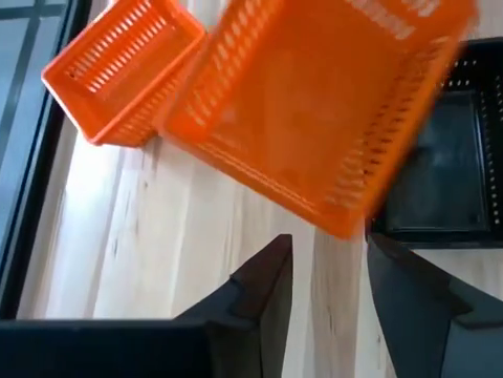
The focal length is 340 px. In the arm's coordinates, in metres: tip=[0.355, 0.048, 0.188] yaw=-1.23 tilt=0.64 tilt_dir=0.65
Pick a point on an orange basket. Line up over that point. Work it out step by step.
Orange basket: pixel (113, 78)
Where the gripper would land: (366, 269)
Error right in the picture ≈ -0.280 m
Error up in the picture ≈ 0.220 m
Picture right, in the arm's axes = (cos(yaw), sin(yaw)) = (cos(-1.23), sin(-1.23)) = (0.334, -0.942)
Picture up, in the arm's axes = (-sin(yaw), cos(yaw)) = (0.942, 0.334)
Move = error right × picture right + error up × picture up = -0.280 × (0.334, -0.942) + 0.220 × (0.942, 0.334) = (0.114, 0.337) m
Goal = tip + move = (0.355, 0.048) + (0.114, 0.337) = (0.469, 0.385) m
Length of the move = √(0.114² + 0.337²) = 0.356 m
Lined up already (within 0.02 m)? 0.356 ≥ 0.02, so no
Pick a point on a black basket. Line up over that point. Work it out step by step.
Black basket: pixel (460, 205)
Where the gripper would land: (366, 269)
Error right in the picture ≈ 0.084 m
Error up in the picture ≈ 0.053 m
Picture right, in the arm's axes = (cos(yaw), sin(yaw)) = (cos(-1.23), sin(-1.23)) = (0.334, -0.942)
Picture up, in the arm's axes = (-sin(yaw), cos(yaw)) = (0.942, 0.334)
Move = error right × picture right + error up × picture up = 0.084 × (0.334, -0.942) + 0.053 × (0.942, 0.334) = (0.078, -0.061) m
Goal = tip + move = (0.355, 0.048) + (0.078, -0.061) = (0.433, -0.013) m
Length of the move = √(0.078² + (-0.061)²) = 0.099 m
Lined up already (within 0.02 m)? 0.099 ≥ 0.02, so no
